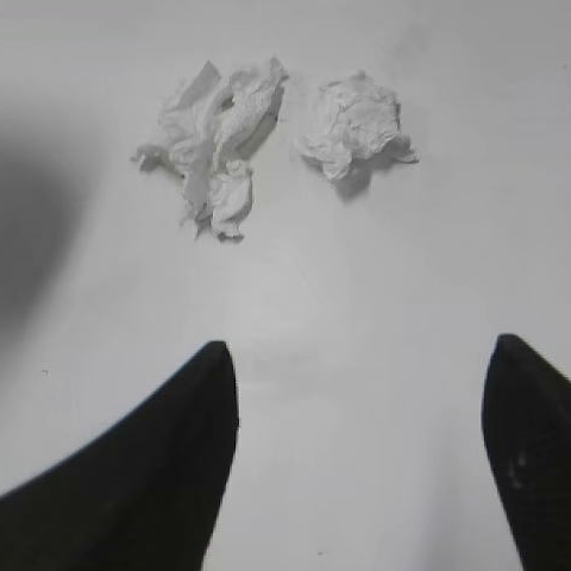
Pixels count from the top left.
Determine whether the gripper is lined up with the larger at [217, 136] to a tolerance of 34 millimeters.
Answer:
Nope
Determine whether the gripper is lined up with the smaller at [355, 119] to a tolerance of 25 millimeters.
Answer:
Yep
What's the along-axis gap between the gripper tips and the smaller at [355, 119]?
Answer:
23.5 centimeters
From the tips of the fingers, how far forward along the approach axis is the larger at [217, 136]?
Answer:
24.3 centimeters
